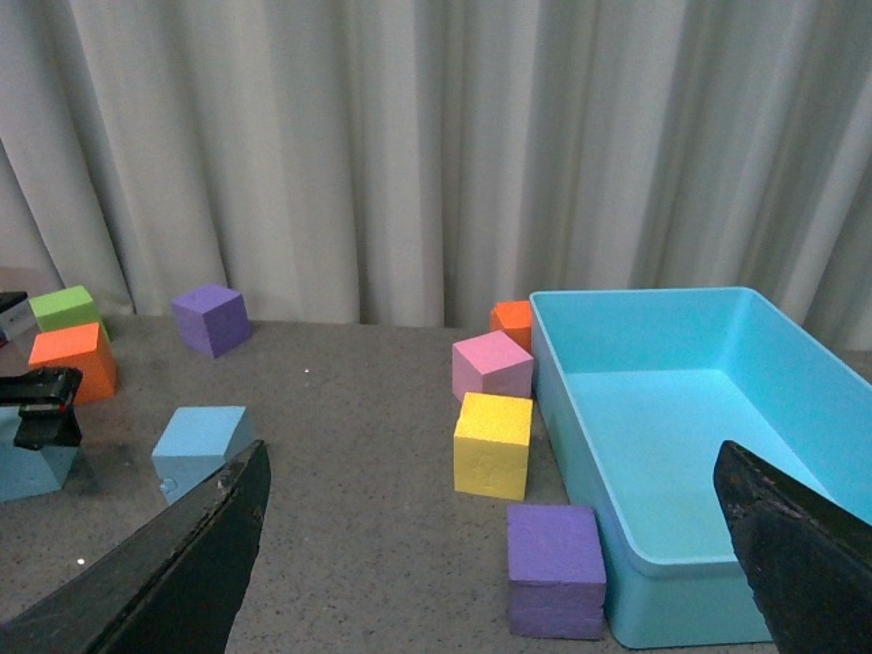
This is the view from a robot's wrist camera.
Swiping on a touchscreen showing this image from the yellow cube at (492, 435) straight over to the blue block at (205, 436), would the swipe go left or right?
left

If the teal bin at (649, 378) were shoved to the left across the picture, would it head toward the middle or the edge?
the middle

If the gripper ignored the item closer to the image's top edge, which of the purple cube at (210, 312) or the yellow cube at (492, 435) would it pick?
the yellow cube

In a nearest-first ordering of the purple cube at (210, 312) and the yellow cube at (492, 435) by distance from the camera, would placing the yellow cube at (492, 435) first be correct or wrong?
correct

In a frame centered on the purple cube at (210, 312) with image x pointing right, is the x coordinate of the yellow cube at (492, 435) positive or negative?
positive

